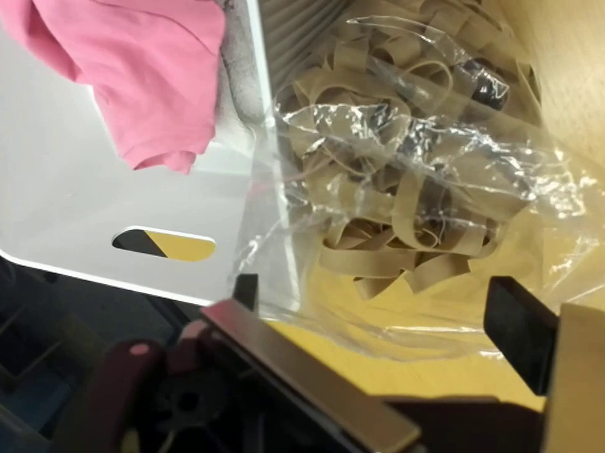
what depth is point (411,166) at
(in inches)
It's roughly 7.2 in from the lens.

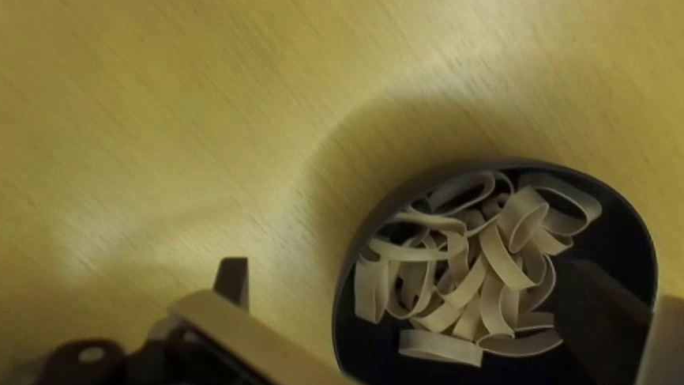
what depth is point (51,275) at
(in inches)
It's roughly 13.3 in from the lens.

